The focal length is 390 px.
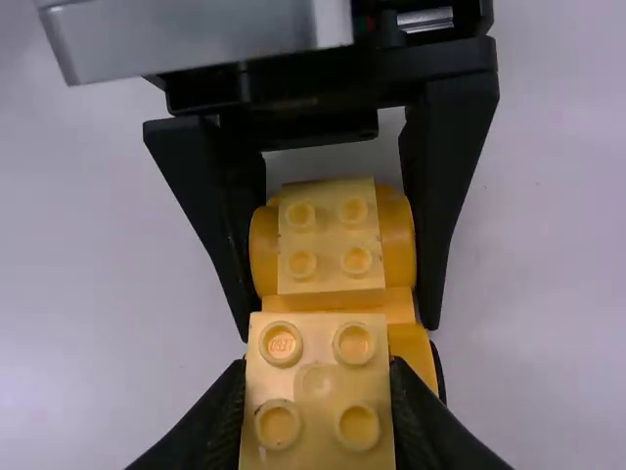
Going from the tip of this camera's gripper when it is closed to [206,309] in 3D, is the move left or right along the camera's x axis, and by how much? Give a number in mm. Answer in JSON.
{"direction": "left", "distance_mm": 45}

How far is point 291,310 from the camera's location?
11.4 cm

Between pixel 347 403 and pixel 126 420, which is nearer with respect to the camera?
pixel 347 403

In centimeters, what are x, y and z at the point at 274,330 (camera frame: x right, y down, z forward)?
(-0.9, 2.1, 8.8)

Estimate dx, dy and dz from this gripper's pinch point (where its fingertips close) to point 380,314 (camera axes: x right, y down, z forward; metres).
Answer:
(0.014, -0.018, -0.007)

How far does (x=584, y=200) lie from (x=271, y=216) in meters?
0.131

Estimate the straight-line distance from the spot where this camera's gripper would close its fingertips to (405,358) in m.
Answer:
0.027

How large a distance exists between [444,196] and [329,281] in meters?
0.041

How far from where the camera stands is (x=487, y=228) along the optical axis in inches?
6.19

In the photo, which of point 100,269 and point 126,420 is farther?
point 100,269

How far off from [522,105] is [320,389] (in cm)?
17.3

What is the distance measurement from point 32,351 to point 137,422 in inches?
2.34

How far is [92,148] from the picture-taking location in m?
0.210

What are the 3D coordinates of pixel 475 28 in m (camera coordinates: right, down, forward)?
(0.043, -0.056, 0.102)

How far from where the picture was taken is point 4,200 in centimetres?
20.1

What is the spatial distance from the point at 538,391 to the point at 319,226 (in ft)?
0.305

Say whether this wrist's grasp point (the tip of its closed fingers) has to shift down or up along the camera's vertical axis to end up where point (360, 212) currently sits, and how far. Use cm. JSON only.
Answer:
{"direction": "up", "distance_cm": 4.3}

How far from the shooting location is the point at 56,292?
0.171 m

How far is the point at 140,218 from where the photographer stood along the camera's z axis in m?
0.183

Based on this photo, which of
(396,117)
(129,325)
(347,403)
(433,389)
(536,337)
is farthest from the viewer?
(396,117)

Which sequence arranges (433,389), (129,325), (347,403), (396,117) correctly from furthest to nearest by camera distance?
(396,117) → (129,325) → (433,389) → (347,403)

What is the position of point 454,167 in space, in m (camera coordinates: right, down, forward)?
(0.038, -0.020, 0.105)

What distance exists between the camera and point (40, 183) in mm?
203

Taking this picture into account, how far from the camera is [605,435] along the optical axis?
0.120 meters

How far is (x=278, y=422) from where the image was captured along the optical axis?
79 mm

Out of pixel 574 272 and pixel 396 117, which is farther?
pixel 396 117

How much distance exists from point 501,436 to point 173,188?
0.425 ft
